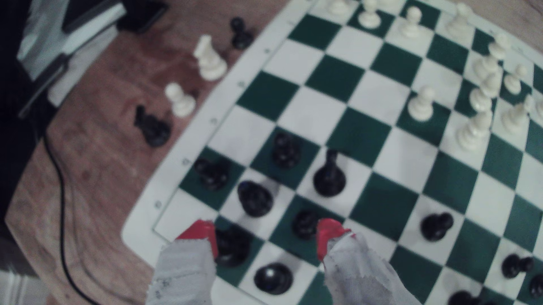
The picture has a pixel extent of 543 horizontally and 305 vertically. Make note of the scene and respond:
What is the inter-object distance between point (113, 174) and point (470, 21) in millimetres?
342

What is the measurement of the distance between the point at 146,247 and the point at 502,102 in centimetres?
29.8

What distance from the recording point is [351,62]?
0.255 meters

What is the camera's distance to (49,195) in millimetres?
248

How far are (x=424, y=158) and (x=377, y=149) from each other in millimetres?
35

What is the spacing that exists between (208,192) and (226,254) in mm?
52

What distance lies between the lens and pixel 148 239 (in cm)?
22.4

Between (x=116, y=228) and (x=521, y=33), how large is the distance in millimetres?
415

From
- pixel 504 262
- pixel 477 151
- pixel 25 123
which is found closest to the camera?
pixel 504 262

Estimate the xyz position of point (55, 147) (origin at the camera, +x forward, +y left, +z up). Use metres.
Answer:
(0.263, 0.220, 0.012)

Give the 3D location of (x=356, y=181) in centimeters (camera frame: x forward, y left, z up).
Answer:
(22.4, -4.6, -1.4)

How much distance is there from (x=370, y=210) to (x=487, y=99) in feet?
0.428

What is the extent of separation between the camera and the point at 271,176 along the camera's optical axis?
0.231m

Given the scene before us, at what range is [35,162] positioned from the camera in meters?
0.264

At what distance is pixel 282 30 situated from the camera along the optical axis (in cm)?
27.1

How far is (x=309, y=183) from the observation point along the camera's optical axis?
22.7 cm

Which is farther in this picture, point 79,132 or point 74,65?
point 74,65

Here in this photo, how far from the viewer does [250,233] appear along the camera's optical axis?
8.64 inches

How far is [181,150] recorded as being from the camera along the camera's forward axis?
244 mm

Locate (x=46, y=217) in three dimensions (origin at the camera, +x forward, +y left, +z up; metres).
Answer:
(0.240, 0.218, -0.053)

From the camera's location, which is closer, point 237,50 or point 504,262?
point 504,262

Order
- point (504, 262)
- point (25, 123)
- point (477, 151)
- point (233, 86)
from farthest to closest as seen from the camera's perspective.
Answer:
1. point (25, 123)
2. point (233, 86)
3. point (477, 151)
4. point (504, 262)

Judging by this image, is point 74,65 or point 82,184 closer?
point 82,184
